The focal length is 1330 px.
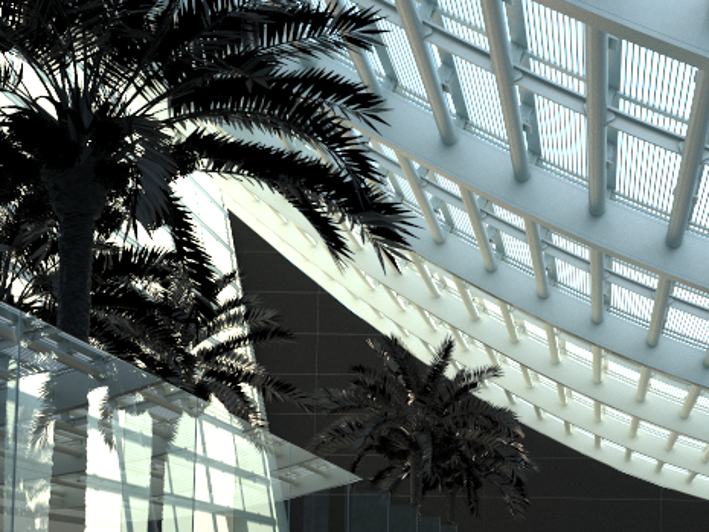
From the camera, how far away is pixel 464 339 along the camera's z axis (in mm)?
34088

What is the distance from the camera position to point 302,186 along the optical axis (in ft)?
33.3

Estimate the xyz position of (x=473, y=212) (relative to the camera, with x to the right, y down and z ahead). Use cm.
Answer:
(163, -72, 1856)

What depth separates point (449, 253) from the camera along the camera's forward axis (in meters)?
21.9

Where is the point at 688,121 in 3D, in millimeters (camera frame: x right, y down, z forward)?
(2854, -1235, 11566)

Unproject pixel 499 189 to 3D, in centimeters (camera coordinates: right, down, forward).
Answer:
(168, -87, 1572)

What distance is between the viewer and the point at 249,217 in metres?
42.3

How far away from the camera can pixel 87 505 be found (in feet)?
24.3

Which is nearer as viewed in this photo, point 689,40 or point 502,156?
point 689,40

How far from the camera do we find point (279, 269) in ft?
139

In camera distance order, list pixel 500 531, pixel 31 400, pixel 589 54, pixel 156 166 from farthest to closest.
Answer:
pixel 500 531 → pixel 589 54 → pixel 156 166 → pixel 31 400

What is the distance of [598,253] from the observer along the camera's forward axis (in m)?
17.0

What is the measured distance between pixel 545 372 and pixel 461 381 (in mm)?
2037

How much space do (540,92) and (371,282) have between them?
21.5 m

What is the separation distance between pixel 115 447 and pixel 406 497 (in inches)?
1286

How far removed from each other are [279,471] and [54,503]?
4841 millimetres

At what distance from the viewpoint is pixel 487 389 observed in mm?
39673

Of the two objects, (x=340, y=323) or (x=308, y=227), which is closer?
(x=308, y=227)

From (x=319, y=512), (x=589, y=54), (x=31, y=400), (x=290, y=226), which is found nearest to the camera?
(x=31, y=400)

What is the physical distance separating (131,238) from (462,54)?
19963mm

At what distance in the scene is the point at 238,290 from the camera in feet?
137

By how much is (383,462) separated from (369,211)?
30.8m

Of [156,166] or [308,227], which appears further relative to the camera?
[308,227]
